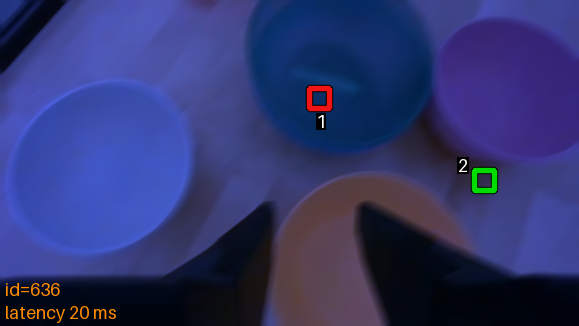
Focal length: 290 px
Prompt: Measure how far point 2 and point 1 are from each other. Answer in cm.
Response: ~20.3 centimeters

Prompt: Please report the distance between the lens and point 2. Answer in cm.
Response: ~32.0 centimeters

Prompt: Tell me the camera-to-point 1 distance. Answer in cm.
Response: ~31.0 centimeters

